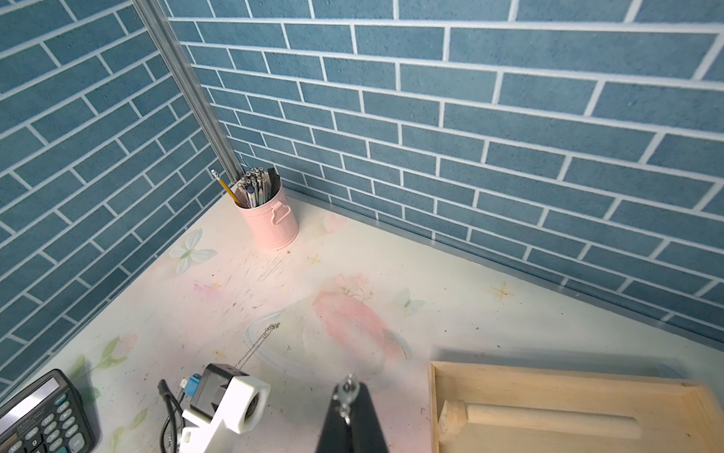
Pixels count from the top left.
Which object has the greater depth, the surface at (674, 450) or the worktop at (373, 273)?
The worktop at (373, 273) is the farther one.

